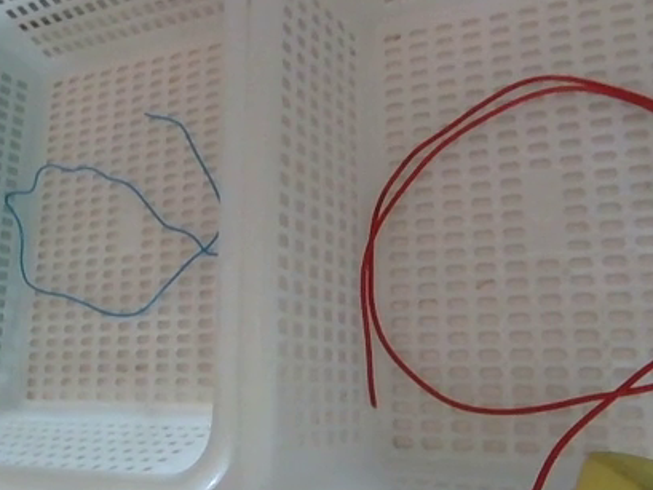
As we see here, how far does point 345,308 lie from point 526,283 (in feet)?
0.32

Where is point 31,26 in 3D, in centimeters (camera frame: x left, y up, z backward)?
(22.3, 16.6, -45.5)

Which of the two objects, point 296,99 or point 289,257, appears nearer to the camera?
point 289,257

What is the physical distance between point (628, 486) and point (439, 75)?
1.095 feet

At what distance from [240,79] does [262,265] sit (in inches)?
3.89

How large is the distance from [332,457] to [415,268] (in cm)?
11.7

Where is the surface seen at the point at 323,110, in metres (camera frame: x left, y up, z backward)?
(0.002, 0.075, -0.355)

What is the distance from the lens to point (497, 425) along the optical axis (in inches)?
13.27

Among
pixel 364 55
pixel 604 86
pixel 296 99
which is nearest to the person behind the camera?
pixel 296 99

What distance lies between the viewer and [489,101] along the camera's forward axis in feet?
1.22

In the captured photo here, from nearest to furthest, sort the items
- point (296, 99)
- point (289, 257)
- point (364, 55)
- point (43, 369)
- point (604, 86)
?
point (289, 257) → point (296, 99) → point (604, 86) → point (364, 55) → point (43, 369)

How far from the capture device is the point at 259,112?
31.0cm

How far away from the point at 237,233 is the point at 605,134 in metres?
0.21

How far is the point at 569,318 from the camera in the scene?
0.34m

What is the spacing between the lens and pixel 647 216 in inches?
13.36

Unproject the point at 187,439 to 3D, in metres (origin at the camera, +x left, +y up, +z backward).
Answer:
(0.079, -0.112, -0.350)

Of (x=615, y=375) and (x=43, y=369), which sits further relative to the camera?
(x=43, y=369)

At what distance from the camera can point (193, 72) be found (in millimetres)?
449

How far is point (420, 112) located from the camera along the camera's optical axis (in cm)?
38.9

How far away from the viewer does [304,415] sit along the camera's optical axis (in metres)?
0.30

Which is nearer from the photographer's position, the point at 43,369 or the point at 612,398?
the point at 612,398

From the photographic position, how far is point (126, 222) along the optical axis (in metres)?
0.44

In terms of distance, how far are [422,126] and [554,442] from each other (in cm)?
19.0
